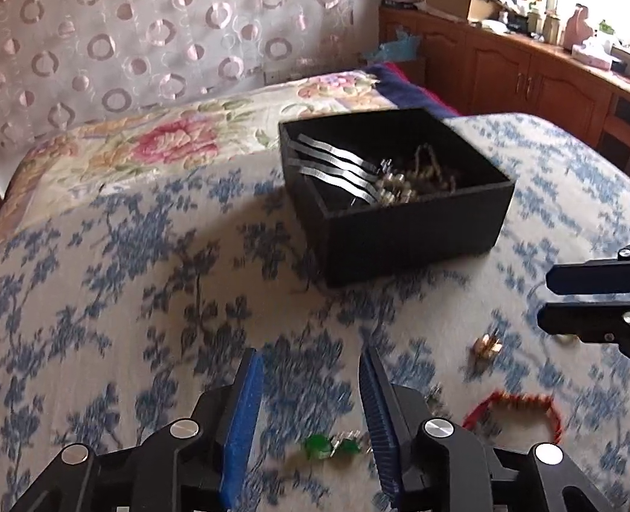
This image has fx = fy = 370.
What's the extra depth of the spot at pixel <422, 13> beyond the spot at pixel <380, 353>? Reply in plain English.
Something like 142.2 centimeters.

Camera distance of the spot at pixel <329, 480>? Reply in plain English.
About 14.4 centimeters.

Which one is closer to the lens, the spot at pixel <204, 432> or the spot at pixel <172, 361>, in this image? Reply in plain English.
Should be the spot at pixel <204, 432>.

the depth at the spot at pixel <34, 236>? Reply in plain English.
About 28.4 centimeters.

Quick one: depth of the spot at pixel <425, 50>? Reply in plain English.
Its depth is about 171.5 centimeters.

